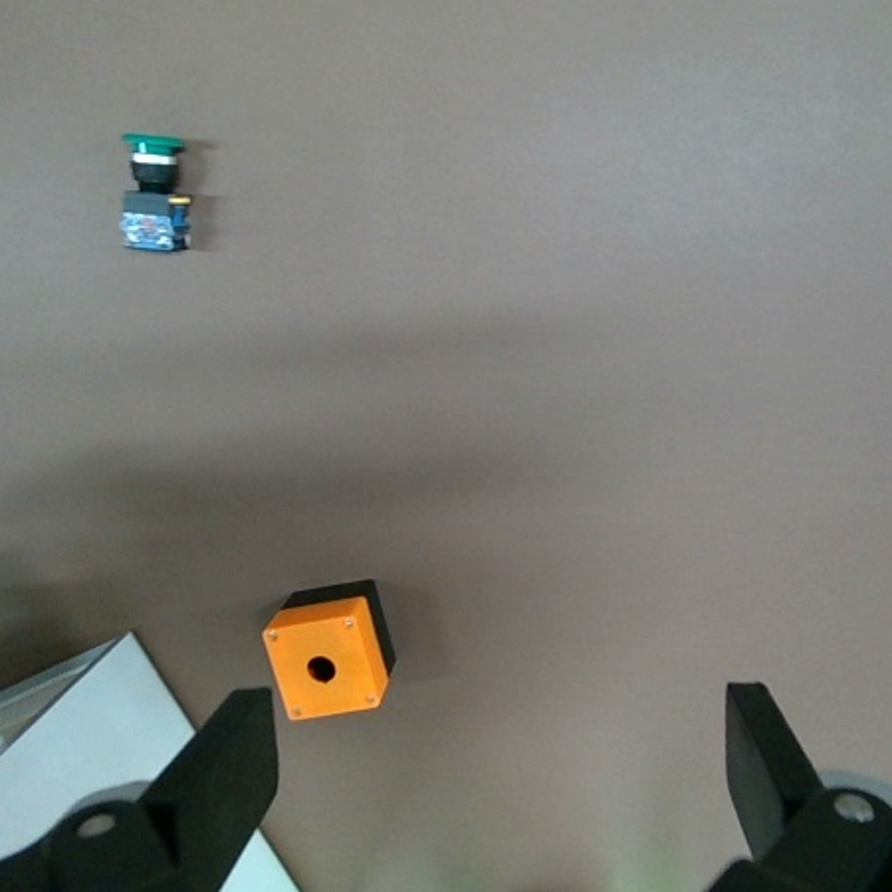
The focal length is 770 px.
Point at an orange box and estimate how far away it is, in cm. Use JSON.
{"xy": [330, 645], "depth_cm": 56.8}
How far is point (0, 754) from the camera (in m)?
0.478
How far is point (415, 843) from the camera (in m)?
0.683
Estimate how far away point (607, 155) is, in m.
0.543
